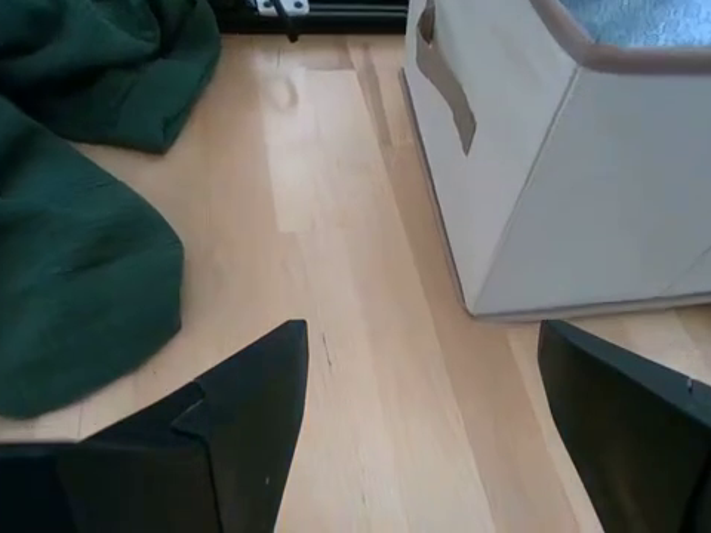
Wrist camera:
Hey, is the dark green garment at (46,252) within 10 centimetres of your fingertips right now? True or false? -> false
